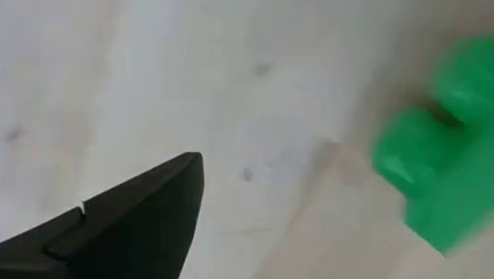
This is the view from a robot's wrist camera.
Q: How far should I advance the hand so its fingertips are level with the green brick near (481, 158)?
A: That'd be 2.0 cm.
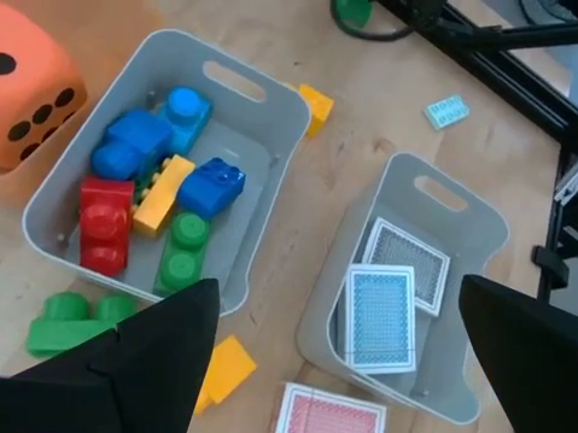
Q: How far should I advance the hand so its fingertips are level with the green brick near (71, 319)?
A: That'd be 12.1 cm.
